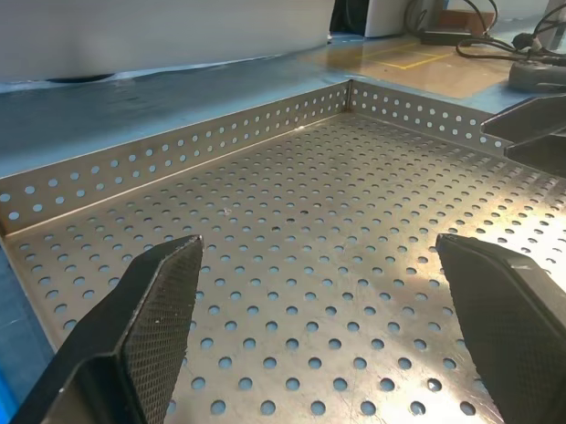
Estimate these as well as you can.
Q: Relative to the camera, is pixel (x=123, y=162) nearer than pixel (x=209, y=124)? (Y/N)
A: Y
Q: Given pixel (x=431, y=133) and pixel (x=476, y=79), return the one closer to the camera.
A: pixel (x=431, y=133)
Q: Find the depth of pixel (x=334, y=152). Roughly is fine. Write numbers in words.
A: thirty-five centimetres
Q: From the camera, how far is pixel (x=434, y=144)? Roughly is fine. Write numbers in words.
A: thirty-six centimetres
